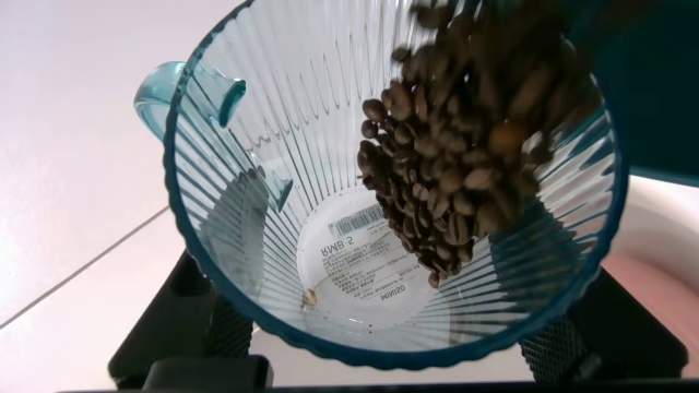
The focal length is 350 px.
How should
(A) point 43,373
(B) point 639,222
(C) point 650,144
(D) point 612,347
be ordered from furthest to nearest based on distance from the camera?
(A) point 43,373
(B) point 639,222
(C) point 650,144
(D) point 612,347

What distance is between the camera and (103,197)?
37.3 cm

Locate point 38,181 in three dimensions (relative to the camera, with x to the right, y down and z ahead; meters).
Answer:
(-0.322, -0.014, 0.370)

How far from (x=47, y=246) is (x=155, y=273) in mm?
113

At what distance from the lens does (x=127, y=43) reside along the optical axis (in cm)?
41.6

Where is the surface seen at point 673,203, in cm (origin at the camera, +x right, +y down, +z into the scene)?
(21.7, 0.5, 23.0)

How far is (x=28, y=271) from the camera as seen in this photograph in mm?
354

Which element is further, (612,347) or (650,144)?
(650,144)

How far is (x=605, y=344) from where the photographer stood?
69mm

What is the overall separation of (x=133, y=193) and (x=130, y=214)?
0.074ft

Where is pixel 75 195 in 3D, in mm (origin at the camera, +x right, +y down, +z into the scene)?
(-283, 1, 371)

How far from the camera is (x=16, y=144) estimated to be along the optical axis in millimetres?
377

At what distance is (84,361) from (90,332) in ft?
0.092

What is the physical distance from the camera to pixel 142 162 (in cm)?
38.1

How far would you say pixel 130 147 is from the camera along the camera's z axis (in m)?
0.382

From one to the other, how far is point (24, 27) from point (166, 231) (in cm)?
32.2

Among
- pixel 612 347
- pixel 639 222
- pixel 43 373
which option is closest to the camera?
pixel 612 347

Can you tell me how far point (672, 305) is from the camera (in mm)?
261

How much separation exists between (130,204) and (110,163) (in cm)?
5.1

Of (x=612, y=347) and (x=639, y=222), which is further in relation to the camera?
(x=639, y=222)

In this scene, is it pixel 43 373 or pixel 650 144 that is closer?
pixel 650 144

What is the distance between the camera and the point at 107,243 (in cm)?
36.6

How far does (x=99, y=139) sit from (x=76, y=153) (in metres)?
0.028
